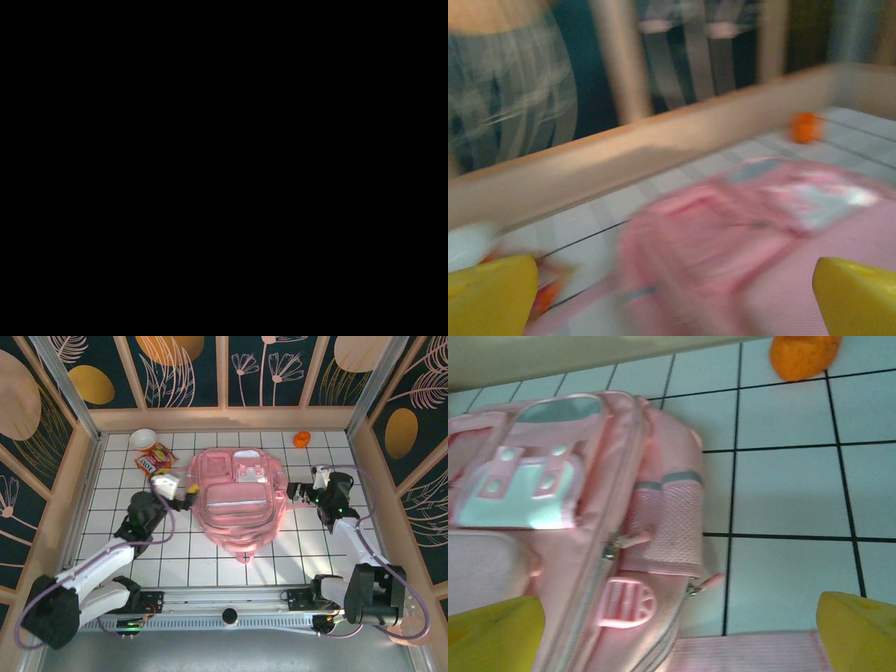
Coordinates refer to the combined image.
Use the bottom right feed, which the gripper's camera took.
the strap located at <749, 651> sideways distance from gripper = 5.6 cm to the right
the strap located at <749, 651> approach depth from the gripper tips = 6.7 cm
